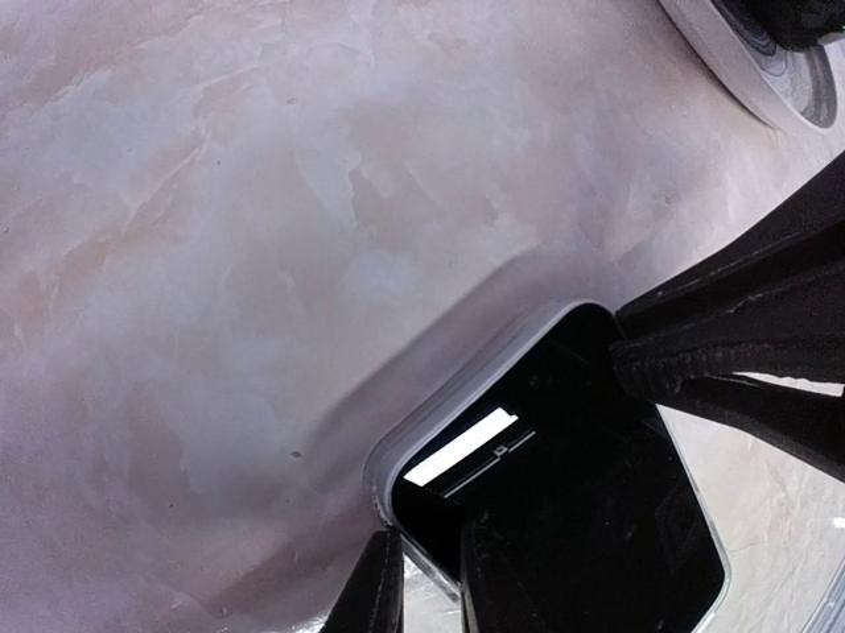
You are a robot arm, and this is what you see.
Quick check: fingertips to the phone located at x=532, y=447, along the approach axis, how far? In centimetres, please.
2.1 centimetres.
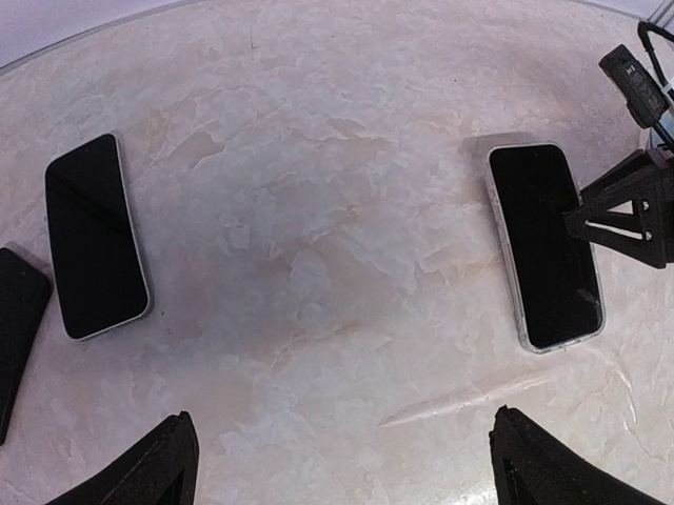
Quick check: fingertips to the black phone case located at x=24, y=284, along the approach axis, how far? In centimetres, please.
10.9 centimetres.
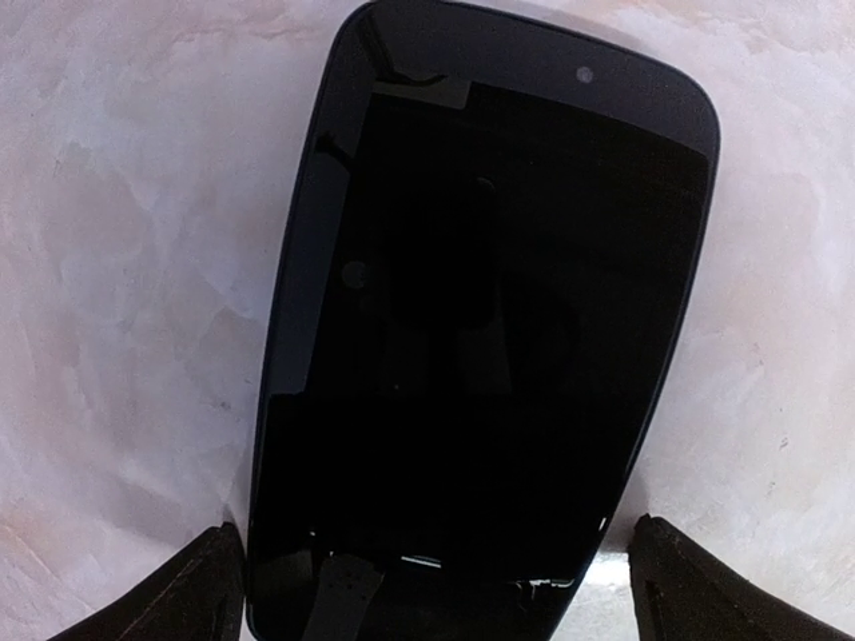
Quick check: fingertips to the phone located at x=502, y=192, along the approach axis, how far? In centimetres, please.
2.1 centimetres.
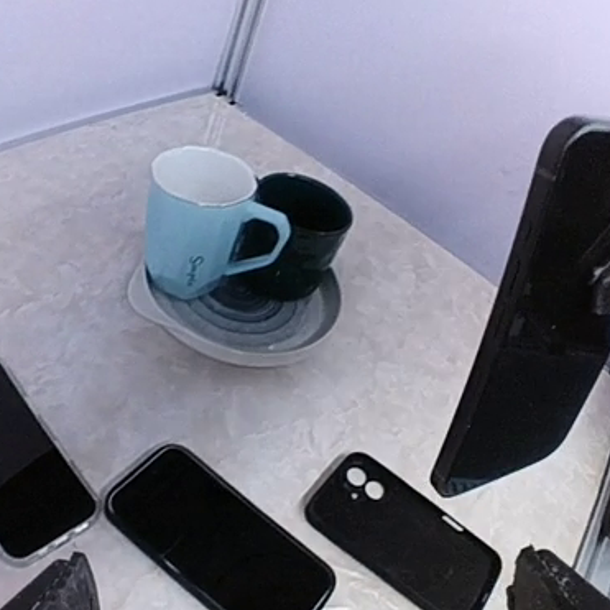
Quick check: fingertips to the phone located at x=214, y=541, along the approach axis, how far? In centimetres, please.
18.5 centimetres.
